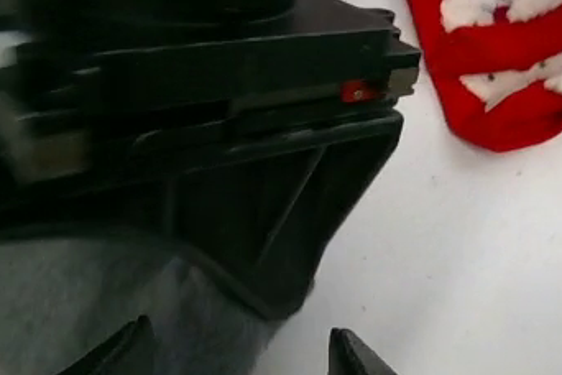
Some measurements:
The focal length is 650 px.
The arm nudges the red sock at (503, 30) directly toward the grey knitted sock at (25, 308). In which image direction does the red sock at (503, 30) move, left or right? left
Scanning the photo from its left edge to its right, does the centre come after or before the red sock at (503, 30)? before
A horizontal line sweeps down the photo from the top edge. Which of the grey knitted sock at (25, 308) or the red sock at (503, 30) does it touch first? the red sock
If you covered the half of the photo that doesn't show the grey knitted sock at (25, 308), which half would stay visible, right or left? left
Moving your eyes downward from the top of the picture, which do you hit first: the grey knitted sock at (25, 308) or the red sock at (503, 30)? the red sock
